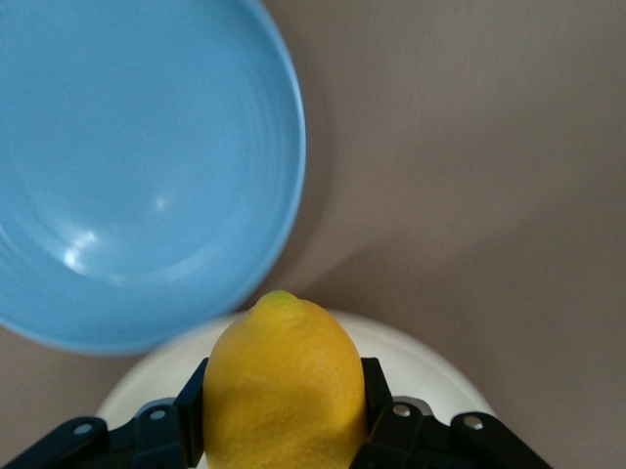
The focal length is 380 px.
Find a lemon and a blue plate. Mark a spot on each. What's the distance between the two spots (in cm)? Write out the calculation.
Lemon: at (286, 385), depth ≈ 11.3 cm
Blue plate: at (153, 116), depth ≈ 18.7 cm
Offset in the image plane ≈ 12.7 cm
Depth offset = 18.7 - 11.3 = 7.4 cm
Straight-line distance = sqrt(offset in the image plane^2 + depth offset^2) = sqrt(12.7^2 + 7.4^2) = 14.7 cm
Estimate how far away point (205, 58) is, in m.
0.18
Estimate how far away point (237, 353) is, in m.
0.12
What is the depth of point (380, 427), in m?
0.10
